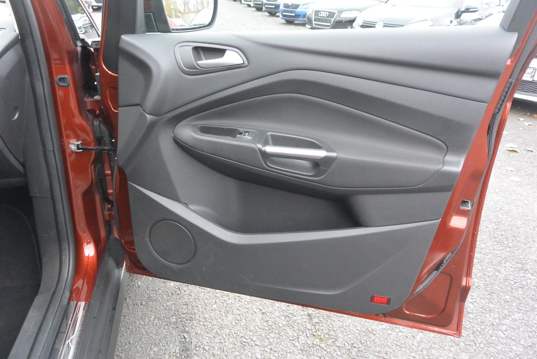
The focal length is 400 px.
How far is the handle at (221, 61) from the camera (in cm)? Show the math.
Edges: (196, 62), (241, 56)
Physical span ≈ 10.1 cm
Apparent span = √((241 - 196)² + (62 - 56)²) = 45 px
Depth = focal length · physical span / apparent span = 400 · 10.1 / 45 = 89.8 cm
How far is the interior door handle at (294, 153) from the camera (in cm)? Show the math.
Edges: (262, 150), (327, 155)
Physical span ≈ 14.0 cm
Apparent span = √((327 - 262)² + (155 - 150)²) = 65 px
Depth = focal length · physical span / apparent span = 400 · 14.0 / 65 = 86.2 cm
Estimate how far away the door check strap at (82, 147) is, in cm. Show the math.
Edges: (68, 147), (114, 147)
Physical span ≈ 13.0 cm
Apparent span = 114 - 68 = 46 px
Depth = focal length · physical span / apparent span = 400 · 13.0 / 46 = 113.0 cm
